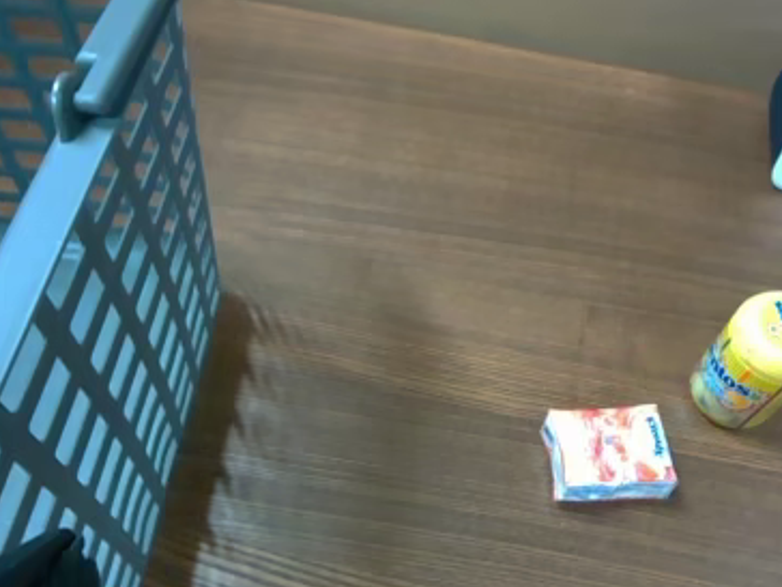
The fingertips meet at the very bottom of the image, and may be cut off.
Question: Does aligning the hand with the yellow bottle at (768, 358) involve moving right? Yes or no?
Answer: yes

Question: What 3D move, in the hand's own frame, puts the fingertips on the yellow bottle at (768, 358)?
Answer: right by 18.7 cm, down by 12.2 cm, forward by 27.7 cm

